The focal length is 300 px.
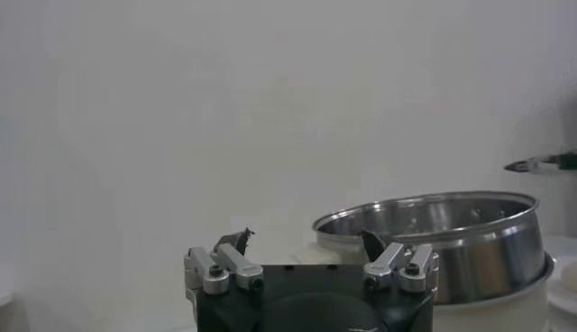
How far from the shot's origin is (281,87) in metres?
0.73

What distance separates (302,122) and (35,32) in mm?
605

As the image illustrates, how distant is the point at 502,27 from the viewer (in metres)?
0.88

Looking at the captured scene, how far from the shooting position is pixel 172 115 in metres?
0.68

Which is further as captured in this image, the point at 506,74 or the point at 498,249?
the point at 506,74

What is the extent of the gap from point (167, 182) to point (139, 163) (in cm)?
7.4

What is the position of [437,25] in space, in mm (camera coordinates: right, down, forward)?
(419, -407, 829)

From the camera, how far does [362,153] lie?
0.78 metres

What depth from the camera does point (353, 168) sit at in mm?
771

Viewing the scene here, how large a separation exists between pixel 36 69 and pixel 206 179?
1.381 feet

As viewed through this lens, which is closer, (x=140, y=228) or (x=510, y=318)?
(x=510, y=318)

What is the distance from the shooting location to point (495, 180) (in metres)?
0.86

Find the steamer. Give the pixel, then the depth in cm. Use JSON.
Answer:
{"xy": [451, 244], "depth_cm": 29.9}

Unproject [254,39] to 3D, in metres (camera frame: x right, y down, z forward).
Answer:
(-0.082, -0.318, 0.718)

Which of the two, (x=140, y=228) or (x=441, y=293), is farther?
(x=140, y=228)

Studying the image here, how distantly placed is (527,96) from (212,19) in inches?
36.89

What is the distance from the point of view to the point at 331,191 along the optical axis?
0.76 metres

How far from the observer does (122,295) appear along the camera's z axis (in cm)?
66.9
